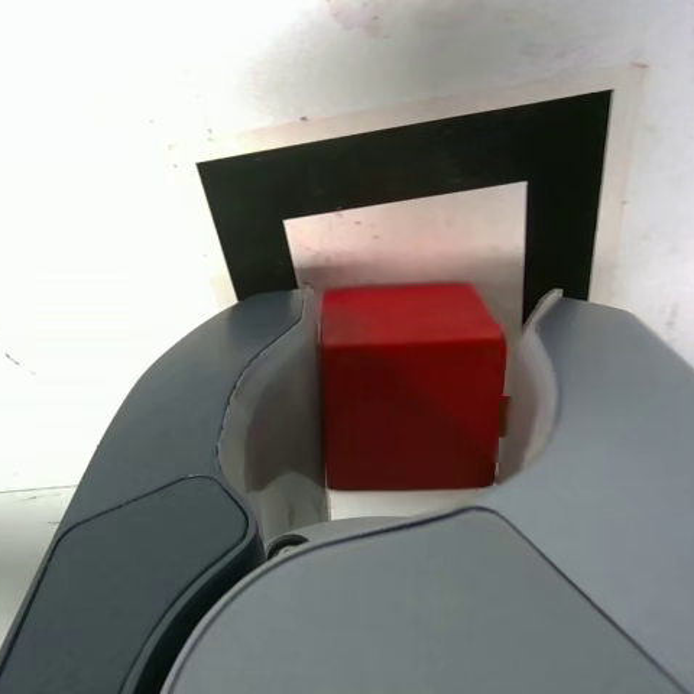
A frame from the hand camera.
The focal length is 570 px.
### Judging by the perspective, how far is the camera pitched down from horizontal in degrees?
54

